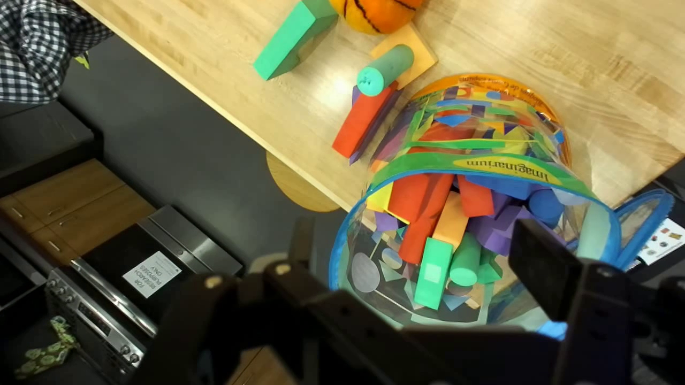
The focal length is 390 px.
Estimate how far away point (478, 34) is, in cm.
55.3
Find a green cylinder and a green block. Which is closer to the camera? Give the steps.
Green cylinder: at (379, 74), depth ~ 48.8 cm
Green block: at (431, 281), depth ~ 57.0 cm
Depths: 48.8 < 57.0
Closer: green cylinder
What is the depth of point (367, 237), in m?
0.62
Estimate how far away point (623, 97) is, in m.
0.51
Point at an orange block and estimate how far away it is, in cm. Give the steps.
Pixel: (367, 106)
Endpoints: (352, 107), (373, 121)
Size in pixels = sqrt((373 - 352)**2 + (121 - 107)**2) = 25 px
Actual size ~ 4.0 cm
Distance from the camera = focal length * actual size / size in pixels = 390 * 4.0 / 25 = 62.4 cm
